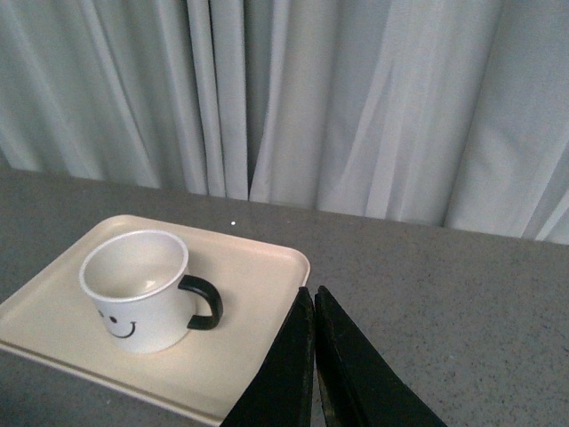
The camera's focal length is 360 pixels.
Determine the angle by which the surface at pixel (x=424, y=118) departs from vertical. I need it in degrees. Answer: 2 deg.
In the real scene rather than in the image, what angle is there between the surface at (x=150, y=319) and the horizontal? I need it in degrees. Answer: 83 deg.
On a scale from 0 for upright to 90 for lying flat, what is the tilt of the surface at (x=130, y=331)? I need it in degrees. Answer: 8 deg.
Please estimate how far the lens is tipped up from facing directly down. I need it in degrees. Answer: 57 deg.
